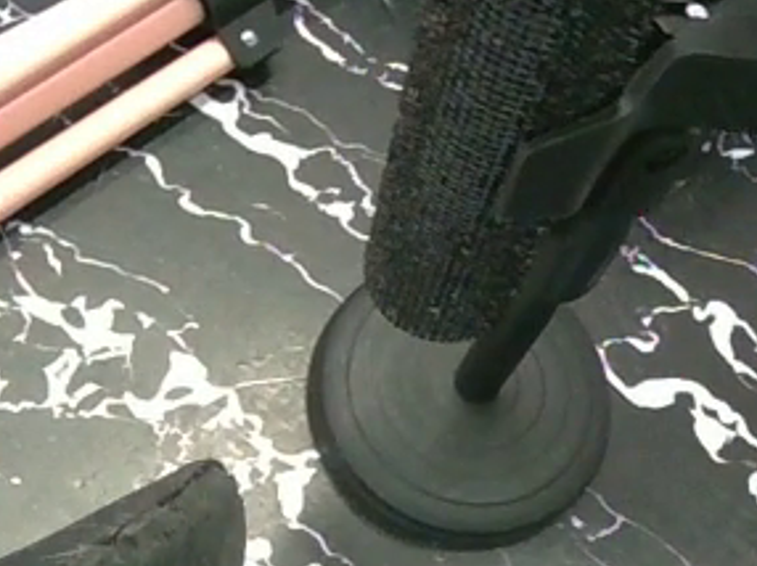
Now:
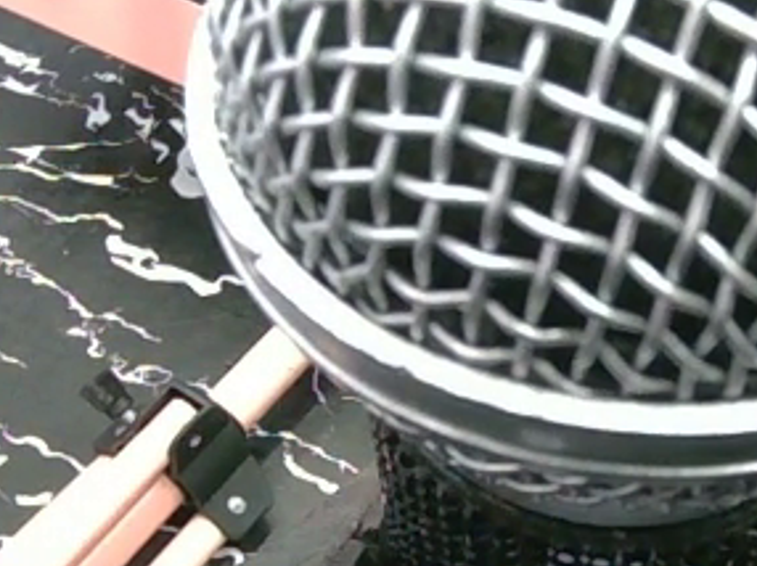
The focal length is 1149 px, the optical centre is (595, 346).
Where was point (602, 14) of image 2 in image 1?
out of view
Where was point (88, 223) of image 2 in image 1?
out of view
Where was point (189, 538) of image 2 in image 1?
[197, 58]
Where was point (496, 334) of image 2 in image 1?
out of view
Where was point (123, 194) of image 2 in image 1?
out of view
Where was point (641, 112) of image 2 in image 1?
out of view
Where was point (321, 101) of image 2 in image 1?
out of view
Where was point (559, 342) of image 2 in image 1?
out of view
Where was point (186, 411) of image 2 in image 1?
out of view
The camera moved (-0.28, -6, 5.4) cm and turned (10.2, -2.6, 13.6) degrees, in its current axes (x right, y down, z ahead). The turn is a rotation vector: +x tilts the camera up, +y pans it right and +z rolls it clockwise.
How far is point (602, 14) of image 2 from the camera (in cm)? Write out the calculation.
Match in image 1: out of view, so can't triangulate
Depth by eye ~ 5.7 cm
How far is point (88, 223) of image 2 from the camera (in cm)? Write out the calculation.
Match in image 1: out of view, so can't triangulate
Depth by eye ~ 47.0 cm
